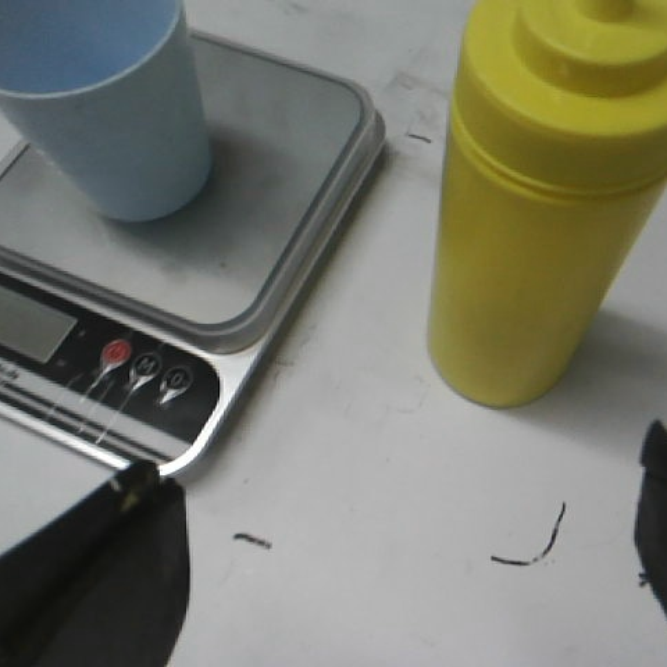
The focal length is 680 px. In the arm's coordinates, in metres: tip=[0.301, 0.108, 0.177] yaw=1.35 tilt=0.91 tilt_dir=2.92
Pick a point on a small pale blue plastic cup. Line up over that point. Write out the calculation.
Small pale blue plastic cup: pixel (129, 79)
Spot straight below the gripper: (416, 630)
Error right in the image ~ -0.086 m
Error up in the image ~ 0.146 m
Image right, in the arm's axes = (cos(yaw), sin(yaw)) = (cos(1.35), sin(1.35)) = (0.219, 0.976)
Image up, in the arm's axes = (-sin(yaw), cos(yaw)) = (-0.976, 0.219)
Move = error right * image right + error up * image up = -0.086 * (0.219, 0.976) + 0.146 * (-0.976, 0.219) = (-0.161, -0.052) m
Target = tip + move = (0.301, 0.108) + (-0.161, -0.052) = (0.140, 0.056) m
Distance to move = sqrt((-0.161)**2 + (-0.052)**2) = 0.169 m
Lined up already (within 0.02 m)? 0.169 >= 0.02, so no
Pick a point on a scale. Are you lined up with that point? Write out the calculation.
Scale: pixel (111, 336)
Spot straight below the gripper: (416, 630)
Error right in the image ~ -0.122 m
Error up in the image ~ 0.110 m
Image right, in the arm's axes = (cos(yaw), sin(yaw)) = (cos(1.35), sin(1.35)) = (0.219, 0.976)
Image up, in the arm's axes = (-sin(yaw), cos(yaw)) = (-0.976, 0.219)
Move = error right * image right + error up * image up = -0.122 * (0.219, 0.976) + 0.110 * (-0.976, 0.219) = (-0.134, -0.095) m
Target = tip + move = (0.301, 0.108) + (-0.134, -0.095) = (0.167, 0.013) m
Distance to move = sqrt((-0.134)**2 + (-0.095)**2) = 0.164 m
Lined up (within 0.02 m)? 0.164 >= 0.02, so no
